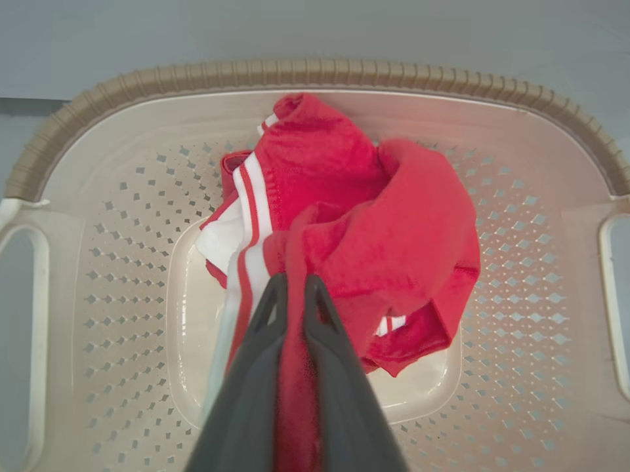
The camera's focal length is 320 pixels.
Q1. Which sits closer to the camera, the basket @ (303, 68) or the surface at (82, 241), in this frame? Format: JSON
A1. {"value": "basket @ (303, 68)"}

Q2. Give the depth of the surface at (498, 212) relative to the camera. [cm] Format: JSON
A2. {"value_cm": 20.2}

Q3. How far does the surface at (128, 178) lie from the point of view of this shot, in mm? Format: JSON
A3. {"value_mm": 176}

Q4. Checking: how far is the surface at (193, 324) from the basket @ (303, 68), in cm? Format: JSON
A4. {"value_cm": 19.8}

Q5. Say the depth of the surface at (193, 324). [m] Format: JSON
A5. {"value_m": 0.245}

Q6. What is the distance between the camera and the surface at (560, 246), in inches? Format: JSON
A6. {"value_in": 6.8}

